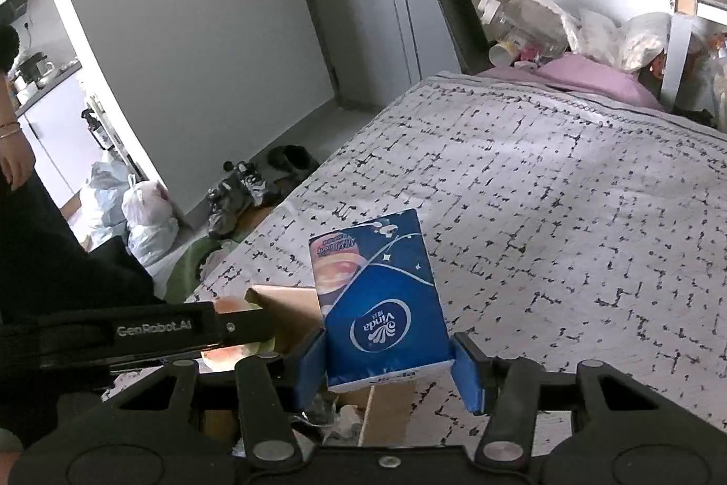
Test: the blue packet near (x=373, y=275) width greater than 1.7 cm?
Yes.
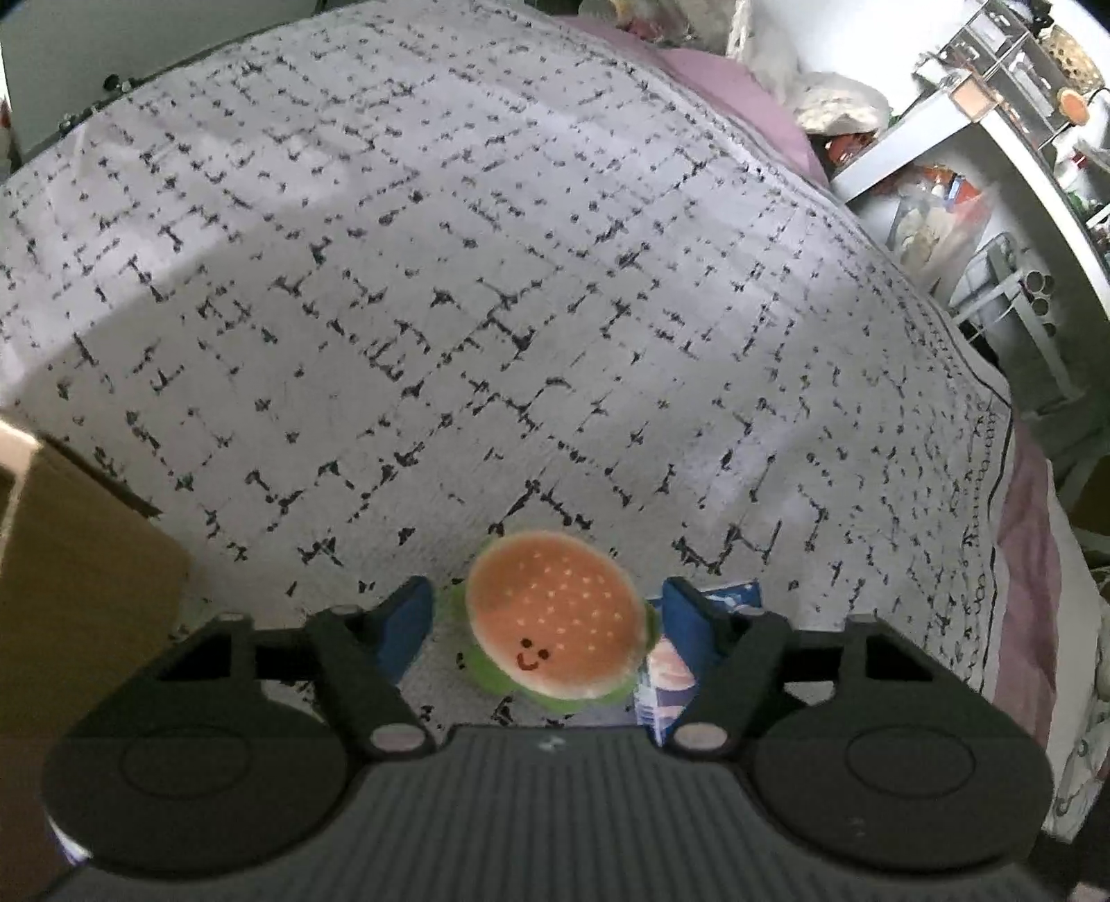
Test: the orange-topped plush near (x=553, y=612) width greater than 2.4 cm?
Yes.
